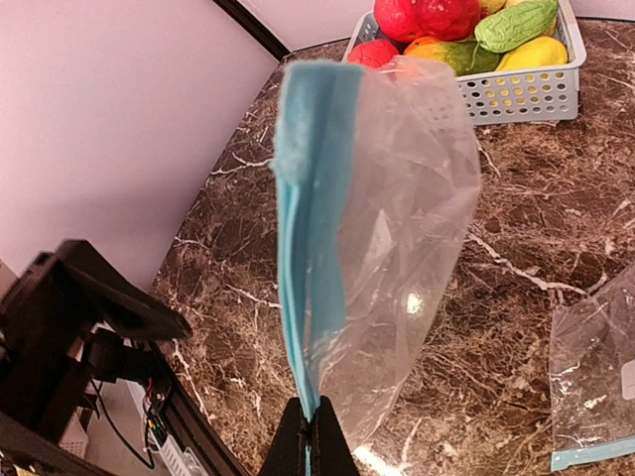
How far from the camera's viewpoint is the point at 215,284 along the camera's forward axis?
52.9 cm

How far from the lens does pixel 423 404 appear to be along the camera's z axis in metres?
0.26

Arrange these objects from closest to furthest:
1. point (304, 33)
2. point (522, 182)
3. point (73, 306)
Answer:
point (73, 306) → point (522, 182) → point (304, 33)

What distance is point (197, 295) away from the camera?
0.55 m

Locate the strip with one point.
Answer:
[303,248]

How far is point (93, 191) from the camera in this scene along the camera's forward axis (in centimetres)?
60.1

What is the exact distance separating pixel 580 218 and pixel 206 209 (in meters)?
0.61

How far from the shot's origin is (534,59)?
0.839ft

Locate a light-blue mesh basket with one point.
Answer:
(516, 90)

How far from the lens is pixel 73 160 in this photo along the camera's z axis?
1.834ft

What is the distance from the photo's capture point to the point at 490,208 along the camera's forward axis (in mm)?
297

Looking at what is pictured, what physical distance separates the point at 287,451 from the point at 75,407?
154 millimetres

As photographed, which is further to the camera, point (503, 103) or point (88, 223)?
point (88, 223)

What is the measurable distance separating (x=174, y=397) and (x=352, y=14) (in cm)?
76.5

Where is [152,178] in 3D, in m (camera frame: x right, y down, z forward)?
(-0.337, -0.131, 0.677)

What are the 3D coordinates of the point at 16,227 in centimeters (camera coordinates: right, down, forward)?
(-57.8, -2.2, 50.2)

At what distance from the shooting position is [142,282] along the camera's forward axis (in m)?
0.71

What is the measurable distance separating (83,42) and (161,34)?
0.17 metres

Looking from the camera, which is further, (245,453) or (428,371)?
(245,453)
